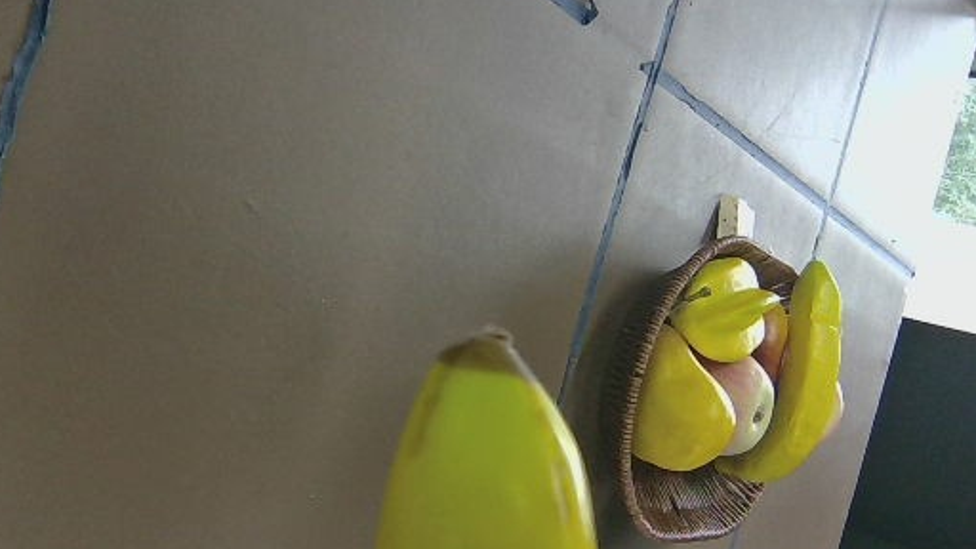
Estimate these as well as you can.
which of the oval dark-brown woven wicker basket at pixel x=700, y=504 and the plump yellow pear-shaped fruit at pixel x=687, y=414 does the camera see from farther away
Looks like the oval dark-brown woven wicker basket.
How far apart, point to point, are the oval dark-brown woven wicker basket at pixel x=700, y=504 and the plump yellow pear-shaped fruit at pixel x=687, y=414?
Close to 15.2 centimeters.
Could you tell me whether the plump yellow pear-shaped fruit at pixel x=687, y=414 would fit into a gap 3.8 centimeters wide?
no
